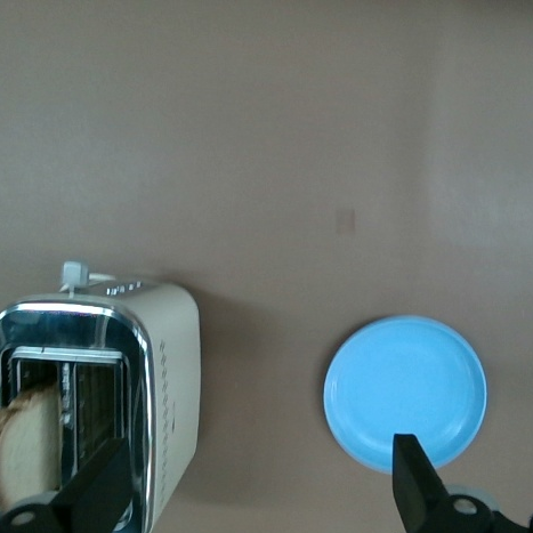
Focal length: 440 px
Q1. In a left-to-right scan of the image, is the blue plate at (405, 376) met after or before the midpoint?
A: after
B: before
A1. A: after

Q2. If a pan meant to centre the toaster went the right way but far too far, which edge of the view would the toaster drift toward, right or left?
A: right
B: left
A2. A: right

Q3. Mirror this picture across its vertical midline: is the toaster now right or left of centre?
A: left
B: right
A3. B: right

